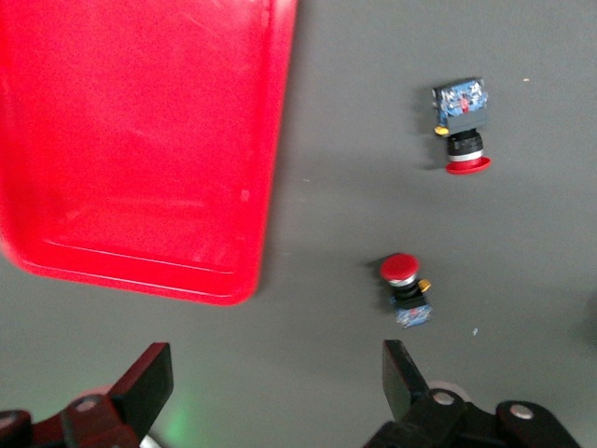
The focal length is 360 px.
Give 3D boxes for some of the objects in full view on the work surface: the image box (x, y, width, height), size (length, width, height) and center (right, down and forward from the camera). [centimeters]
- red emergency stop button: [381, 254, 38, 29], [3.8, 1.7, 3.0], [10.4, 4.4, 37.4] cm

